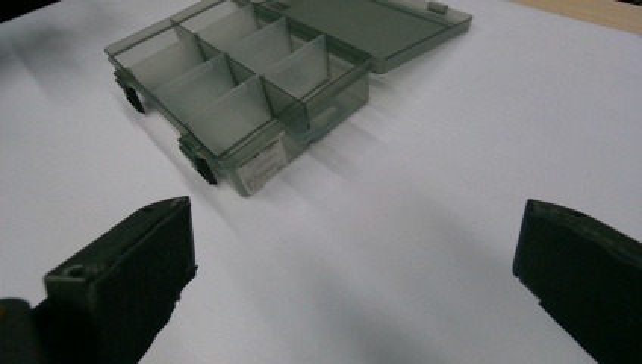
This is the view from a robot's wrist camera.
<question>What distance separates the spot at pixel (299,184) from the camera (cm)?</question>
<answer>Approximately 22.4 centimeters.</answer>
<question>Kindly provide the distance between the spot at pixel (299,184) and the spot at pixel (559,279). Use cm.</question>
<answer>Approximately 16.7 centimeters.</answer>
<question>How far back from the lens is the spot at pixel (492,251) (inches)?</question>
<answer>Approximately 7.0 inches.</answer>
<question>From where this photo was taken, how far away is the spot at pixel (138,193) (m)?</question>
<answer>Approximately 0.237 meters.</answer>
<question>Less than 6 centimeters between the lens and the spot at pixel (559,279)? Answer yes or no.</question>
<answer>No.</answer>
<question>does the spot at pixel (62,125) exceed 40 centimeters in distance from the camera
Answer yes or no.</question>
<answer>No.</answer>
